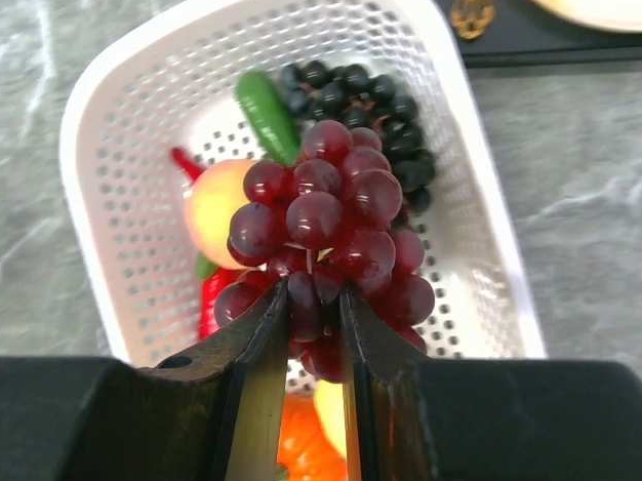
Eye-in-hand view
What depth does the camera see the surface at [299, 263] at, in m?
0.146

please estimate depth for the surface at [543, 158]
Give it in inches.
10.5

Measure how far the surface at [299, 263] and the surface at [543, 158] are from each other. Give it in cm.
20.8

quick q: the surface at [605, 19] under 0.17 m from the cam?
No.

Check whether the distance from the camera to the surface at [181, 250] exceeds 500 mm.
No.

